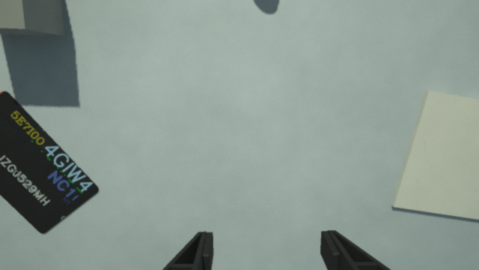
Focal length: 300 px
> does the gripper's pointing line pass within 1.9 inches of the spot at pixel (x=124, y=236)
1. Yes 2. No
2
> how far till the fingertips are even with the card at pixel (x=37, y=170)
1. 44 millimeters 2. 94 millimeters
2
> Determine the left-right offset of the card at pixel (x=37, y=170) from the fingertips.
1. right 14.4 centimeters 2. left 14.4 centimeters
2
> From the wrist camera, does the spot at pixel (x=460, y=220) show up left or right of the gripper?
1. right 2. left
1
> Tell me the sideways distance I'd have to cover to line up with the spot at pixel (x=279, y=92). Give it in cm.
right 1.7 centimeters
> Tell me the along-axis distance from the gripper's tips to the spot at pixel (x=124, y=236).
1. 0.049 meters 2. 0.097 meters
2
